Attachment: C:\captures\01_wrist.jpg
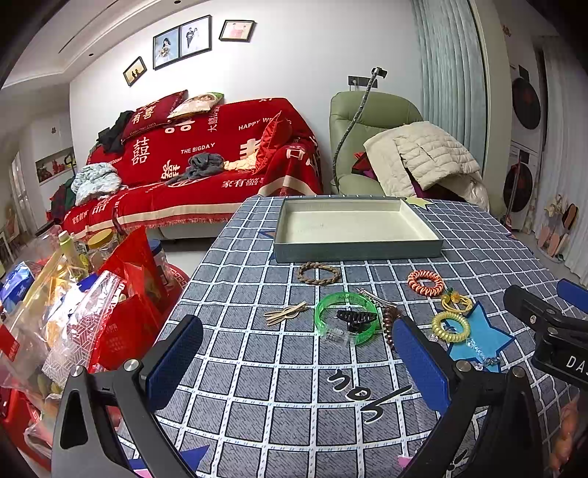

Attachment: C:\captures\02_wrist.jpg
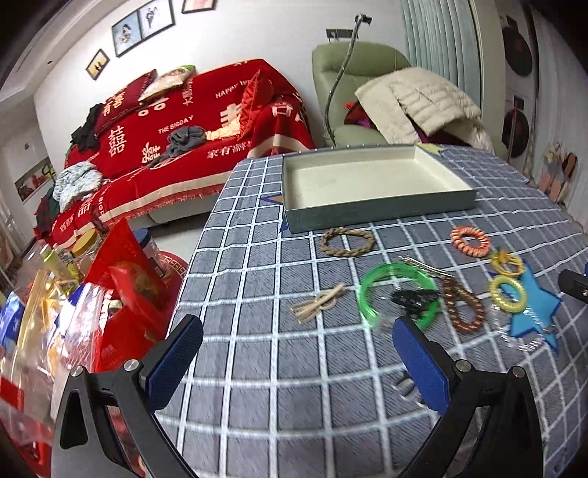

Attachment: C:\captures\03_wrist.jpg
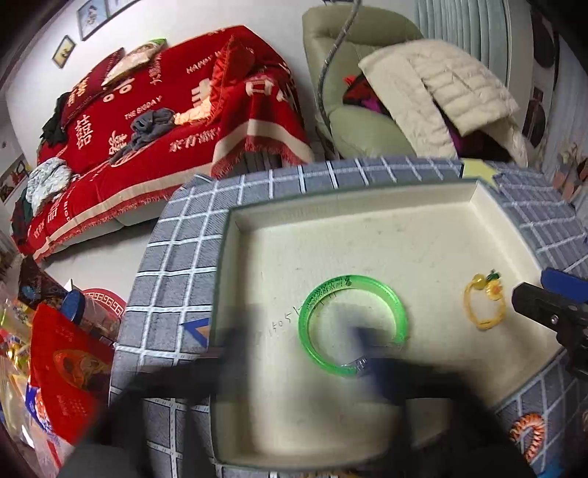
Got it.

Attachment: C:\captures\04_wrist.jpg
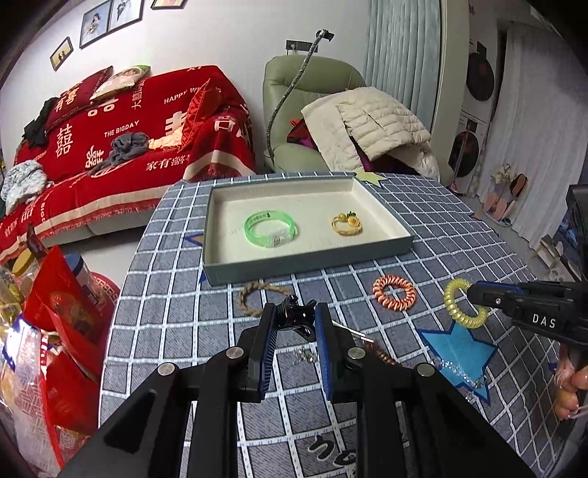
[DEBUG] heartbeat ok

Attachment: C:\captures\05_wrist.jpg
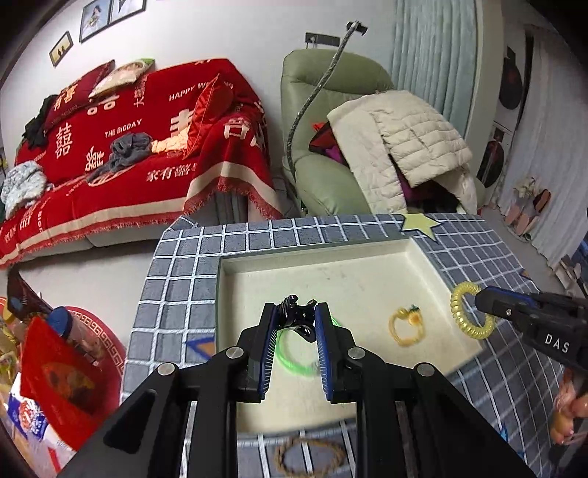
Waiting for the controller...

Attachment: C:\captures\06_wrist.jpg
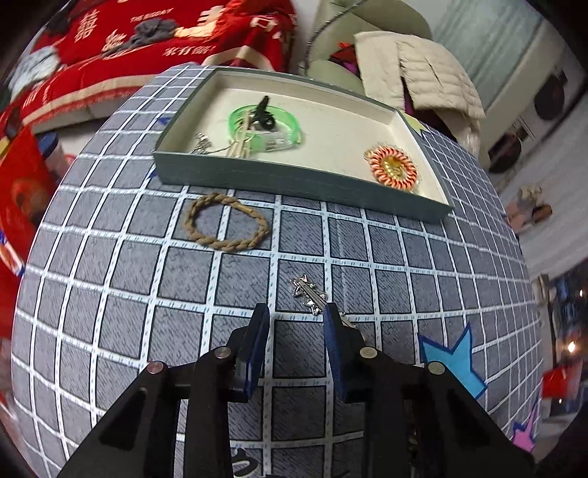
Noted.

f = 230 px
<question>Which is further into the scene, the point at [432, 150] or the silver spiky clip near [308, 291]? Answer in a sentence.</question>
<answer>It's the point at [432, 150].</answer>
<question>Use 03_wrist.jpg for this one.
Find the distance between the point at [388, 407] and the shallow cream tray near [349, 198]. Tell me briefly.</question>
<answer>Approximately 0.18 meters.</answer>
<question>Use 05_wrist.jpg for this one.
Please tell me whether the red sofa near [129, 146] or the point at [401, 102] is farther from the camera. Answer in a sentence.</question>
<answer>The red sofa near [129, 146] is the farther one.</answer>
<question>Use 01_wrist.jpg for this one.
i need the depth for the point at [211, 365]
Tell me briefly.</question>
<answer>Roughly 0.21 meters.</answer>
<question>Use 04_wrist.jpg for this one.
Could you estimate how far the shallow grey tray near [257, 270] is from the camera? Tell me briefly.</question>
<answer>Maybe 0.26 meters.</answer>
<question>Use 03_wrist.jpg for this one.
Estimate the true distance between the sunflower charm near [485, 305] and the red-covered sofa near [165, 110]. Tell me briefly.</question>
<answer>Estimated: 1.43 meters.</answer>
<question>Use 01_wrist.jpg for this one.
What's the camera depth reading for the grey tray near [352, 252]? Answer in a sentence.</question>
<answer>I'd say 0.35 meters.</answer>
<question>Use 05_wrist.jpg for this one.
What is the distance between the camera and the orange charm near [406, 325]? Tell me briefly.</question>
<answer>Close to 0.25 meters.</answer>
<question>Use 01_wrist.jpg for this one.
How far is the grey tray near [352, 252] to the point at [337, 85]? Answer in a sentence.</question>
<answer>It comes to 1.82 meters.</answer>
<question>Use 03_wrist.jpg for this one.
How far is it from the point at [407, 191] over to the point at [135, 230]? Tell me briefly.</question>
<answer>Looks like 1.45 meters.</answer>
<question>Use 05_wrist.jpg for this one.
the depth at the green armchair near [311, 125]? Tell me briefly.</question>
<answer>Somewhere near 0.95 meters.</answer>
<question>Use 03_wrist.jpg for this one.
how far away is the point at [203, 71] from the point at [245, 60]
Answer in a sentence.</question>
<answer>I'd say 0.43 meters.</answer>
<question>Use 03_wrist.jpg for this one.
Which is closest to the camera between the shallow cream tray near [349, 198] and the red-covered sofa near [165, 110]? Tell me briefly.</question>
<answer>The shallow cream tray, by the look of it.</answer>
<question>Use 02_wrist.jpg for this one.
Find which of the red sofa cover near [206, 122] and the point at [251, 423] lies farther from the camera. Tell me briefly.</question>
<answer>Probably the red sofa cover near [206, 122].</answer>
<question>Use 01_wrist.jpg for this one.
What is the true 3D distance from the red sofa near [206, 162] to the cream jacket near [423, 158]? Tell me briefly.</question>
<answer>Roughly 1.27 meters.</answer>
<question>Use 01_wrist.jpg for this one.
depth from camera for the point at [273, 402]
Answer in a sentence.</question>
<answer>It's 0.17 meters away.</answer>
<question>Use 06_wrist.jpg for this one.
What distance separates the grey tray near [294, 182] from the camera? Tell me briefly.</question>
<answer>0.17 meters or so.</answer>
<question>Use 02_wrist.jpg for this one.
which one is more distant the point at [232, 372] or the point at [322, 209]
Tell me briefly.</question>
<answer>Looks like the point at [322, 209].</answer>
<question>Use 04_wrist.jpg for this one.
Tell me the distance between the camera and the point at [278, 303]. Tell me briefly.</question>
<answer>Looks like 0.25 meters.</answer>
